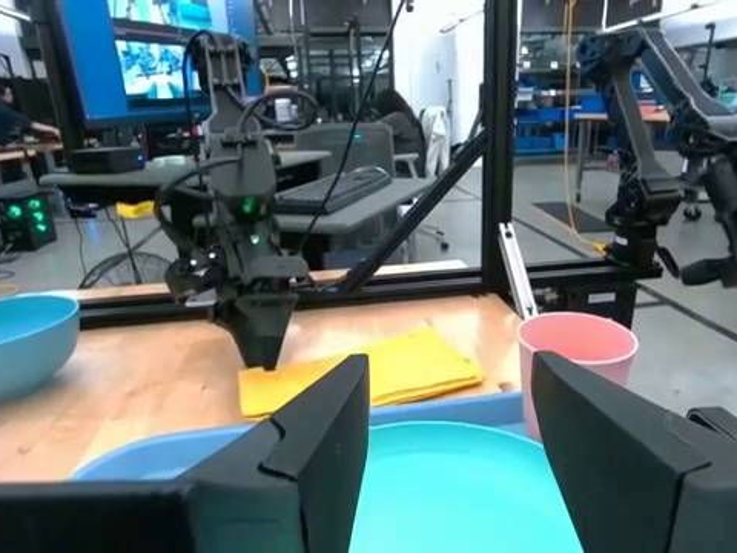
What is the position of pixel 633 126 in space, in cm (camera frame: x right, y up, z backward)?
(40.1, 22.7, -72.7)

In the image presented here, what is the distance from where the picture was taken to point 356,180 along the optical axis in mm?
1288

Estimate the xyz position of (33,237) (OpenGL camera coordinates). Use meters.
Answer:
(-3.154, 0.368, -4.855)

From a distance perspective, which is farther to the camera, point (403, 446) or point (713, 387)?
point (713, 387)

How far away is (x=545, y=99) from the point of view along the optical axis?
570.8 cm

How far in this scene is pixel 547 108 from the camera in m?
5.743

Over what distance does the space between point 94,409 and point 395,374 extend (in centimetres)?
29.7

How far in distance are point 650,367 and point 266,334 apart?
241.3 centimetres

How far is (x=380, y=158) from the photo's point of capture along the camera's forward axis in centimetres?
236.8

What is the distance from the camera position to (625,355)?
324 mm

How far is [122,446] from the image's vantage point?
17.38 inches

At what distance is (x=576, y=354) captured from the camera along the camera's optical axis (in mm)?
389

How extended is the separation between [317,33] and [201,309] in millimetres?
4661

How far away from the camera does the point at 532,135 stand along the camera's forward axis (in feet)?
19.292

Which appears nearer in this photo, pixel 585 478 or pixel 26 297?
pixel 585 478

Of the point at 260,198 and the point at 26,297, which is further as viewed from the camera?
the point at 26,297

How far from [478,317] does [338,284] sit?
206mm
